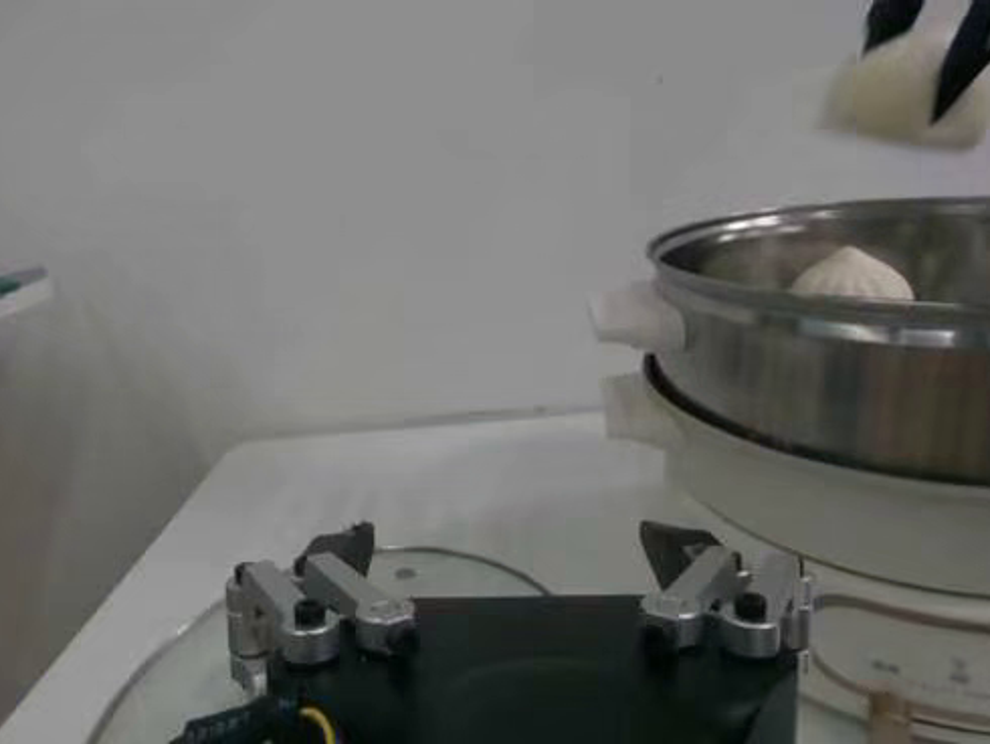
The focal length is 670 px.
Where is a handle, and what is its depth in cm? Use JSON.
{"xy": [637, 322], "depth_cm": 34.5}
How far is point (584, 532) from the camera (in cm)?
51.1
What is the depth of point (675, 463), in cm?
36.7
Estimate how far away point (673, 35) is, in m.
0.59
